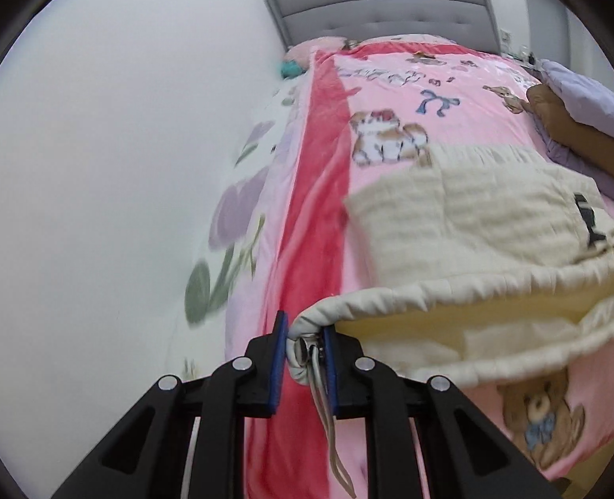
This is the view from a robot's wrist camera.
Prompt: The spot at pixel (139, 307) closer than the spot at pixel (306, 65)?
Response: yes

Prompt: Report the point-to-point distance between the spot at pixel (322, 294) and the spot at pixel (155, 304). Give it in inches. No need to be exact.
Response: 14

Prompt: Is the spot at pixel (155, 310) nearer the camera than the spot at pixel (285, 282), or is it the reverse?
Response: spot at pixel (285, 282)

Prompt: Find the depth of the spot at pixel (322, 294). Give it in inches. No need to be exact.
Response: 13

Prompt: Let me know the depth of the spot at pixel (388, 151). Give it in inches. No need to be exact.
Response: 18

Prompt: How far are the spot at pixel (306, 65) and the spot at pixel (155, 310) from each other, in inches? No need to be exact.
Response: 53

